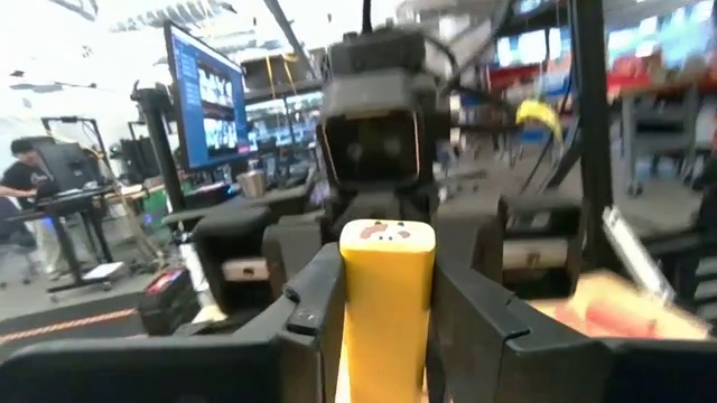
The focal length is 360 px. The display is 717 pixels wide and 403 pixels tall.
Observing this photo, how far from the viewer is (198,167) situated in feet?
3.64

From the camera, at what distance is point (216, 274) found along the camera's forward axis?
18.9 cm

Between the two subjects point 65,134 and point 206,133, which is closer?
point 206,133

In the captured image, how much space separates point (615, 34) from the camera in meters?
4.10

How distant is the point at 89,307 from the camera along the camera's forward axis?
3.15 metres

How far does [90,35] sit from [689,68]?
645.1cm

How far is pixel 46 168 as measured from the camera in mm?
3165

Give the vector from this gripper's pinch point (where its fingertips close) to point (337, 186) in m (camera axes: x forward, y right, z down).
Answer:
(0.080, -0.022, -0.029)

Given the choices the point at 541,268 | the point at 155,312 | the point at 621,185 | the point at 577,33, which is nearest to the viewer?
the point at 541,268

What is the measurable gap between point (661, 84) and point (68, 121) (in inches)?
248.98

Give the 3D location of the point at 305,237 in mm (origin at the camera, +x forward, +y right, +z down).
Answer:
(166, -26, 15)

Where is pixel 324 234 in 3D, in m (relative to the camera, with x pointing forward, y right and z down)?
(0.176, -0.018, 0.014)

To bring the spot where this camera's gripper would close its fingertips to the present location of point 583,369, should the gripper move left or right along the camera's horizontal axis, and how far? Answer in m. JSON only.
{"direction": "right", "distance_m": 0.017}

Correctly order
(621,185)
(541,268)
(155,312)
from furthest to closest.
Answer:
(621,185)
(155,312)
(541,268)

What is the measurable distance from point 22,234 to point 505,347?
5.87m

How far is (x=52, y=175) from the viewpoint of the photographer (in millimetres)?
3187

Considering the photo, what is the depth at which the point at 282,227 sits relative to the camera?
6.65 inches

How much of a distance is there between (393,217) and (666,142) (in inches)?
177.09

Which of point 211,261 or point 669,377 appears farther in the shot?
point 211,261

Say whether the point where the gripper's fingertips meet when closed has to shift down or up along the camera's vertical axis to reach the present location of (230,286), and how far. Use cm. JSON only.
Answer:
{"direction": "down", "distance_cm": 2.5}

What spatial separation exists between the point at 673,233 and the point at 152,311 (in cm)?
238.7

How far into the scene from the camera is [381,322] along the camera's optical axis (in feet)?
0.33

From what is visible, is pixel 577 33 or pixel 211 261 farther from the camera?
pixel 577 33

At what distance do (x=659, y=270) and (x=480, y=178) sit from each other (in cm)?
428.1

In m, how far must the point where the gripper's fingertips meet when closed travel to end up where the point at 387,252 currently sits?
0.02

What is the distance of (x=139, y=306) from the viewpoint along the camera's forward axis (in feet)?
6.98

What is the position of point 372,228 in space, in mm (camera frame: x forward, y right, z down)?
(99, 3, 6)
